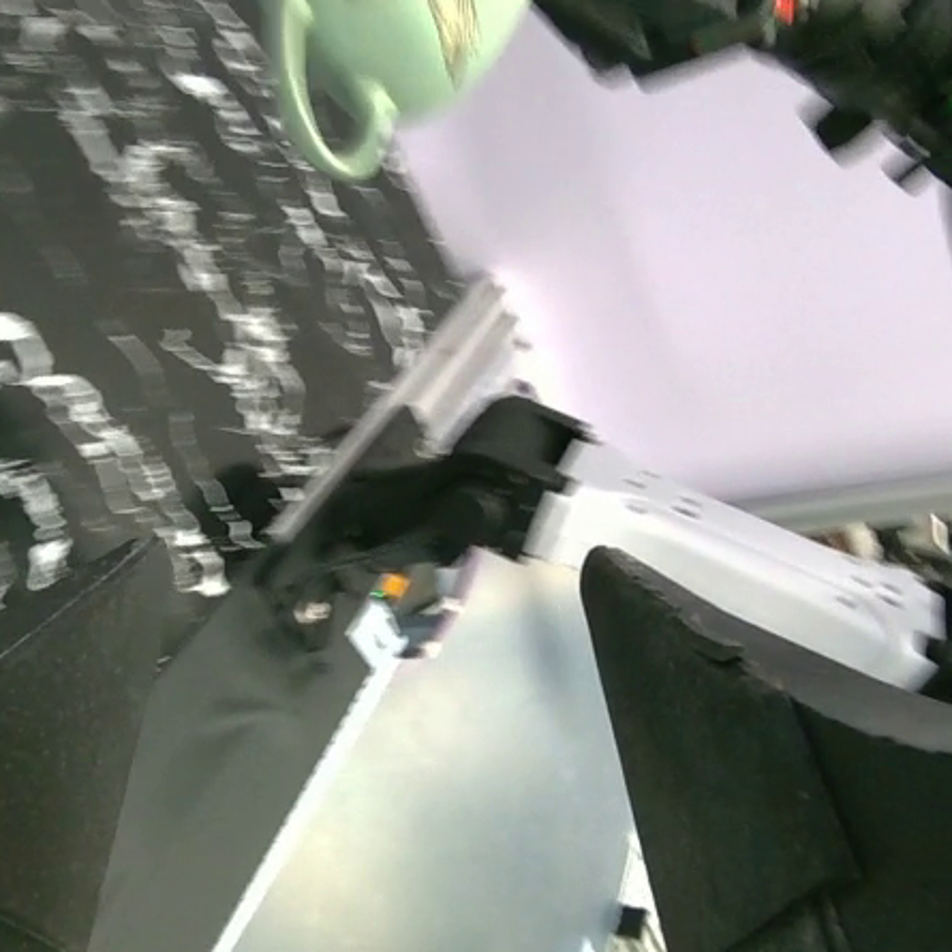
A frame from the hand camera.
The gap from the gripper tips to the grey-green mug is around 14.5 centimetres.
